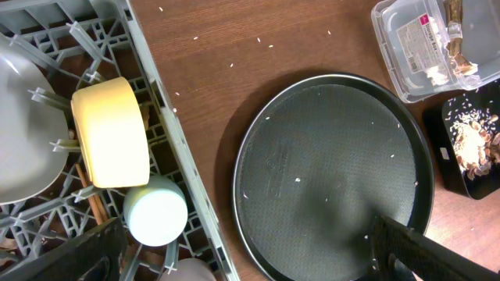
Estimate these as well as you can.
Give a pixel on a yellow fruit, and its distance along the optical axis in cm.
I can't find the yellow fruit in this picture.
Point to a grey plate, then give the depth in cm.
x=23, y=133, 29 centimeters
